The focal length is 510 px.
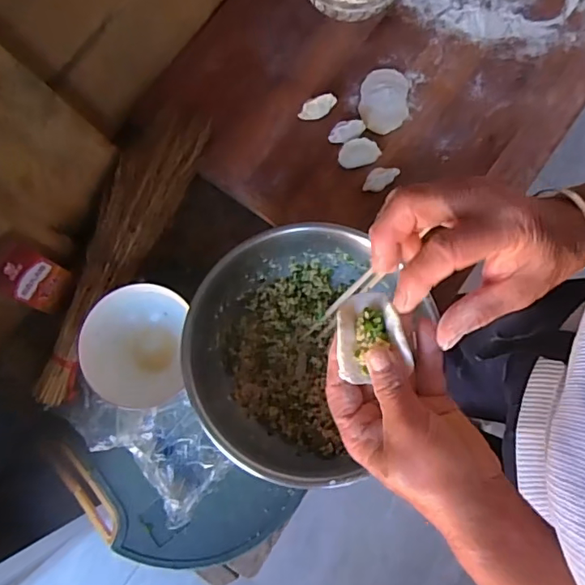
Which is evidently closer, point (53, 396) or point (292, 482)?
point (292, 482)

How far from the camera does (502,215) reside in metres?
0.271

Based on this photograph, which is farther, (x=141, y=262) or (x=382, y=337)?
(x=141, y=262)

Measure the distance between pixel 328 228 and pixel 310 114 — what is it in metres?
0.191

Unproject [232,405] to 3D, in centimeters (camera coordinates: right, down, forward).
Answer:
(-7.1, 13.6, 61.1)

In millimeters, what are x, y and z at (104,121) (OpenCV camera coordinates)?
(-242, -220, 658)

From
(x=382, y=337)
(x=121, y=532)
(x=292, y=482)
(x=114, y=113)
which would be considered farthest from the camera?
(x=114, y=113)

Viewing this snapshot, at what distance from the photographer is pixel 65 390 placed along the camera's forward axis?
609mm

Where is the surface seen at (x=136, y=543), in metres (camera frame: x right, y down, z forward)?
(-0.183, 0.295, 0.599)

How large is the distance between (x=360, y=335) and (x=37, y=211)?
0.431 m

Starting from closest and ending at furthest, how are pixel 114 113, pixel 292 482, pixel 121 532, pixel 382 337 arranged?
pixel 382 337 → pixel 292 482 → pixel 121 532 → pixel 114 113

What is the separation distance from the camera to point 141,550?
597mm

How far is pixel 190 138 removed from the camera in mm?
653

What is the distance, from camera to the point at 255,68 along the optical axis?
26.91 inches

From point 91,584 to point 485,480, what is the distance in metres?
1.127

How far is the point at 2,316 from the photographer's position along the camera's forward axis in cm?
62.7

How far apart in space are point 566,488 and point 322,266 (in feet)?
1.420

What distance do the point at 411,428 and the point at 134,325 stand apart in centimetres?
39.9

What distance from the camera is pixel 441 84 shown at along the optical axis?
68.0cm

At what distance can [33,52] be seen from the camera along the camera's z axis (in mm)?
539

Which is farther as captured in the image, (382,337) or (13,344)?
(13,344)

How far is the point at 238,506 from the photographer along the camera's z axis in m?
0.605

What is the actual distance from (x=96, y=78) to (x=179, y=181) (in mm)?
158
